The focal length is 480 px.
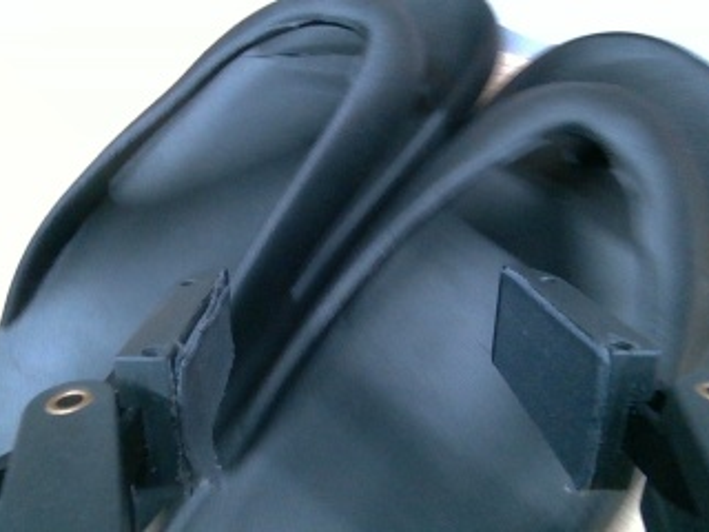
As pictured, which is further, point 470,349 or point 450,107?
point 450,107

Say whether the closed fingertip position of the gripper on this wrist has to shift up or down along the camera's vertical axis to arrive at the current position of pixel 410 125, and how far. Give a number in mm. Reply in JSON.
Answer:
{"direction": "up", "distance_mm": 56}

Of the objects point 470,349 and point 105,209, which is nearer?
point 470,349

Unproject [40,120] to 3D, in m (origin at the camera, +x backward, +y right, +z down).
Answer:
(-0.233, -0.159, -0.074)

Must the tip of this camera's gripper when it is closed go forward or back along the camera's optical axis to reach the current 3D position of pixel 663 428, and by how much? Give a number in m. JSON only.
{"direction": "back", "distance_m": 0.048}

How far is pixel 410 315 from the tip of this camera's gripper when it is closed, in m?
0.06

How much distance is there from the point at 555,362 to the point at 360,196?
95mm

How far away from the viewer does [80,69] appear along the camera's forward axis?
0.24 m

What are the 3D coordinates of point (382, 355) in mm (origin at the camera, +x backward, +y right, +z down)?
(-160, 9, 30)

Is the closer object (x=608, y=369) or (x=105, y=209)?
(x=608, y=369)

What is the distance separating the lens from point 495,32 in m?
0.21

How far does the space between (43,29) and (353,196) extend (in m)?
0.23

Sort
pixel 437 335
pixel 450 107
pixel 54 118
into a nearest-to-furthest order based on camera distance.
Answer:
pixel 437 335 → pixel 450 107 → pixel 54 118

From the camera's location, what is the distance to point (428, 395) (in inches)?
5.98

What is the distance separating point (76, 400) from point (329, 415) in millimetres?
97

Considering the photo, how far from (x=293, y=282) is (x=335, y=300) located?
0.056 ft

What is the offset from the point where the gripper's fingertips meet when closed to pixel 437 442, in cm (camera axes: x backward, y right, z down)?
(-3.2, 2.3, 4.6)

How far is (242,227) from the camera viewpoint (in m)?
0.17

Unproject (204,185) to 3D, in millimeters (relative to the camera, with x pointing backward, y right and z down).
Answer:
(-180, -57, -31)

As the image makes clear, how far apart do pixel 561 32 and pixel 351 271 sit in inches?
5.91

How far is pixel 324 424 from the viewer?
150 mm

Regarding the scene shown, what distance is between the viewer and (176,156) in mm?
182

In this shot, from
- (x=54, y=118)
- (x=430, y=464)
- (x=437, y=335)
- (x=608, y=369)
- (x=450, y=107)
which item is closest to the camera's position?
(x=608, y=369)

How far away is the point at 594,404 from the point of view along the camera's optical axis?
0.237 ft

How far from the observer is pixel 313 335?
16.0 cm

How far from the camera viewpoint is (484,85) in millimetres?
195

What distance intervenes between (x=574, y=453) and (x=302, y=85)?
161 mm
